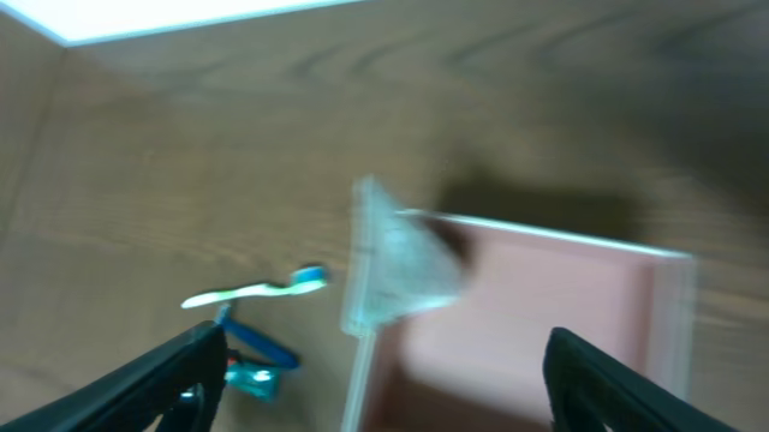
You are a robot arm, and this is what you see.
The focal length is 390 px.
forward gap from fingertips along the gripper's axis to the toothbrush at 308,277: 286 mm
the toothbrush at 308,277 side relative to gripper (left/right): Left
the blue handle at 260,342 horizontal offset from tool tip: 135 mm to the left
camera-to-blue handle at 260,342 distance: 429 mm
